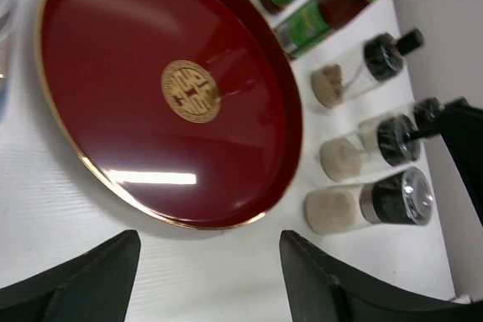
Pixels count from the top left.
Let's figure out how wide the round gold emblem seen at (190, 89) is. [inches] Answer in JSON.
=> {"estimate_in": 2.8}
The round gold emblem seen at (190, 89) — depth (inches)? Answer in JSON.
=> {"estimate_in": 13.7}
